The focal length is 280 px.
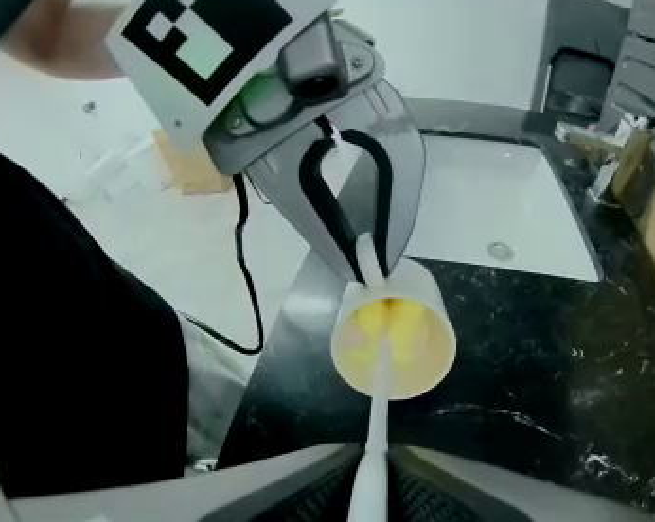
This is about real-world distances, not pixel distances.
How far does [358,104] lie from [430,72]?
2361mm

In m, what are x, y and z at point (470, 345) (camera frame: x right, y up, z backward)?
(0.134, -0.078, -0.239)

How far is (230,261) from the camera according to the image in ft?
5.50

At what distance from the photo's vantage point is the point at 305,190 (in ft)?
0.54

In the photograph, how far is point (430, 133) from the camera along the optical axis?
611 millimetres

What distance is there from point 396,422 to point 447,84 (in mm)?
2424

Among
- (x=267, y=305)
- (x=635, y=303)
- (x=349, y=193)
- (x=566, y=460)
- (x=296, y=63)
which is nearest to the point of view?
(x=296, y=63)

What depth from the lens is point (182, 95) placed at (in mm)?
115

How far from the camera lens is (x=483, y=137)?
576 mm

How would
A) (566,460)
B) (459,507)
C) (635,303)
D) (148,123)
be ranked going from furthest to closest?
1. (148,123)
2. (635,303)
3. (566,460)
4. (459,507)

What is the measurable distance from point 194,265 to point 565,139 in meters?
1.83

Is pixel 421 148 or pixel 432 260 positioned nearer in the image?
pixel 421 148

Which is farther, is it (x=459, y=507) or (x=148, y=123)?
(x=148, y=123)

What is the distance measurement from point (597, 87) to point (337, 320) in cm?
257.3

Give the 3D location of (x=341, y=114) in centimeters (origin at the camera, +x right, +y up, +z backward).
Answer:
(0.6, 7.6, -14.4)

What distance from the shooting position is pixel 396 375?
0.17 m

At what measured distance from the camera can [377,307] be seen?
175 mm

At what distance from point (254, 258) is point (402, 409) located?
1531 millimetres

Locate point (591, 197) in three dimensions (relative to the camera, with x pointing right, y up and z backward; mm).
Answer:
(448, 130, -371)

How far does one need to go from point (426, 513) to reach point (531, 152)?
693 mm

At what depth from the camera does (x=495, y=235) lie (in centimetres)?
34.7

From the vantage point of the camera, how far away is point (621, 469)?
0.12m
